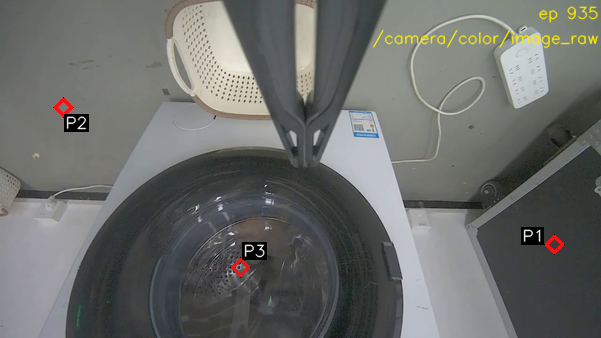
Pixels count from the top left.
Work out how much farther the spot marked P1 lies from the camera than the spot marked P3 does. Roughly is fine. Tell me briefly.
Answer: by 10 in
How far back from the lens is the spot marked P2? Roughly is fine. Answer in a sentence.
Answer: That's 26 in.
